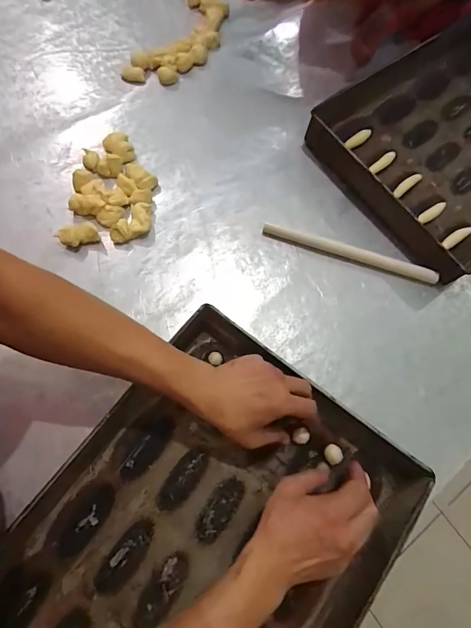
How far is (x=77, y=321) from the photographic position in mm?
334

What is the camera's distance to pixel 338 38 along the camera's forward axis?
73.1 centimetres

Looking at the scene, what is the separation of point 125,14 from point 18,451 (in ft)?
2.818

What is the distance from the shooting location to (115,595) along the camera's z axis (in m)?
0.427

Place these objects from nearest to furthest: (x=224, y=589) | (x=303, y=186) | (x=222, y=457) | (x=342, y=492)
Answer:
(x=224, y=589) → (x=342, y=492) → (x=222, y=457) → (x=303, y=186)

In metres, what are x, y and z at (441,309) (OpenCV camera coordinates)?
(0.320, -0.008, 0.554)

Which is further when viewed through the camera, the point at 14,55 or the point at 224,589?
the point at 14,55

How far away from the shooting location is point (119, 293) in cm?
53.4

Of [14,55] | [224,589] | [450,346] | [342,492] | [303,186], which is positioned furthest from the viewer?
[14,55]

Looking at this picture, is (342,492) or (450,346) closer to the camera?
(342,492)

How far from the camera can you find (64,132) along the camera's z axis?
629 millimetres

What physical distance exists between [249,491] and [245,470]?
26mm

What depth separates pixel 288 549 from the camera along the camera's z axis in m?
0.353

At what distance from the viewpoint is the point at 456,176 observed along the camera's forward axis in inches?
25.87

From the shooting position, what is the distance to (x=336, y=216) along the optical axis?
59.3 cm

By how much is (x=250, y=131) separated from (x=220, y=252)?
0.858 ft

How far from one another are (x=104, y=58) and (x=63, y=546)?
829 millimetres

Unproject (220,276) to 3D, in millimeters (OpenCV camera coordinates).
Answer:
(-23, -58, 561)

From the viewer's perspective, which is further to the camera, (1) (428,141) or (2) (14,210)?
(1) (428,141)

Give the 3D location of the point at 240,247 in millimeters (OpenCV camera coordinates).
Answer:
(8, -106, 575)

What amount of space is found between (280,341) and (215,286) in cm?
13.2

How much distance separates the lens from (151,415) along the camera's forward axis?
488mm

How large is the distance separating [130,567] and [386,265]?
544mm
